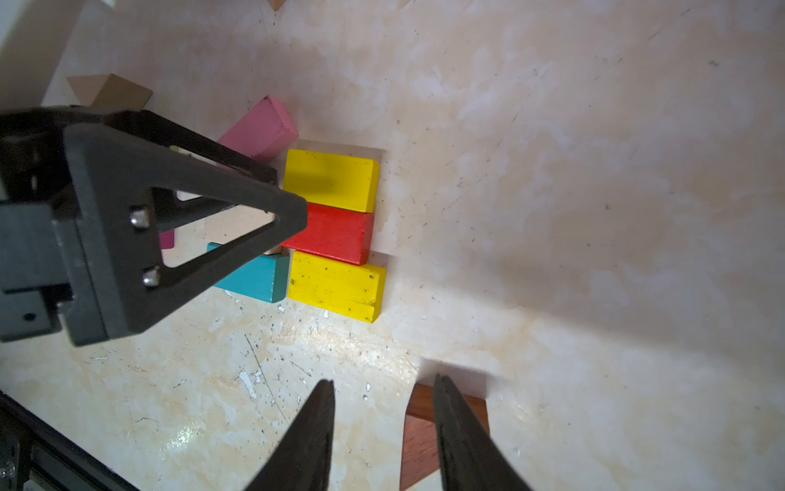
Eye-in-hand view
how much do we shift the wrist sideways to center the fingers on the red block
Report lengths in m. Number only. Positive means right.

-0.035

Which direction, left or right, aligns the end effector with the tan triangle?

left

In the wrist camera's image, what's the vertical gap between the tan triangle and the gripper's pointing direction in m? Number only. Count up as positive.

+0.086

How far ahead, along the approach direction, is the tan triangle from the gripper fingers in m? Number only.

0.175

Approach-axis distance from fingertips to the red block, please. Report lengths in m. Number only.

0.094

